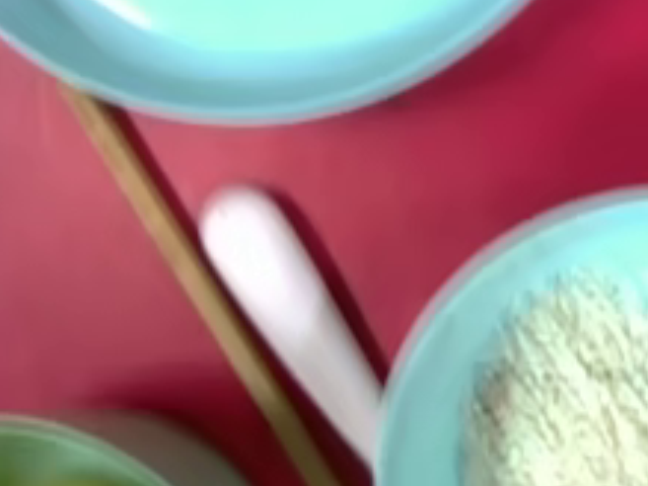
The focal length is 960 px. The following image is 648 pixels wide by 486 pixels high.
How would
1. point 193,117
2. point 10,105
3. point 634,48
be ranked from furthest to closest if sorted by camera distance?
point 10,105 > point 193,117 > point 634,48

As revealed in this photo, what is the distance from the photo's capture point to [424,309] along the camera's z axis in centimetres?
23.4

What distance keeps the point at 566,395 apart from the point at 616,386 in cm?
1.1

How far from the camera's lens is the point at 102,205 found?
0.848 ft

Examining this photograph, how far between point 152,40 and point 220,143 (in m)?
0.029

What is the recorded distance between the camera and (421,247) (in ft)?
0.761

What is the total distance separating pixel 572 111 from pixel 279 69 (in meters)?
0.069

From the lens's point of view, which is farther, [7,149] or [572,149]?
[7,149]

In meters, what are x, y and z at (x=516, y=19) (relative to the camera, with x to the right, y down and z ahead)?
(0.044, -0.050, 0.218)

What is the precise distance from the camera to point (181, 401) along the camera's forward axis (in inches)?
10.20

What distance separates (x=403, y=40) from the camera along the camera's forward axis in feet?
0.726

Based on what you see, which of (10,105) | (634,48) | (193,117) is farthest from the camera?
(10,105)

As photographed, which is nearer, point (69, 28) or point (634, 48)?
point (634, 48)

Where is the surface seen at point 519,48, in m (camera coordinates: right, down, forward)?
(0.045, -0.044, 0.218)

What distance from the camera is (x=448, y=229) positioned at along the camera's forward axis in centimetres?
22.9

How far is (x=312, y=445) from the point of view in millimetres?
248

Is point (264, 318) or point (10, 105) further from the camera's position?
point (10, 105)

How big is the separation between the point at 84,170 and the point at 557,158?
0.121 meters

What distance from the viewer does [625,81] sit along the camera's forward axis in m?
0.211

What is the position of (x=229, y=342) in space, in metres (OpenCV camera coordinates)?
(-0.023, 0.025, 0.248)

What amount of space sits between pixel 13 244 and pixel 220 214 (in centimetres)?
6.3

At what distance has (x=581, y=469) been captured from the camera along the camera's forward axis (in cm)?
20.9

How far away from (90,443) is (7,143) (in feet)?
0.277
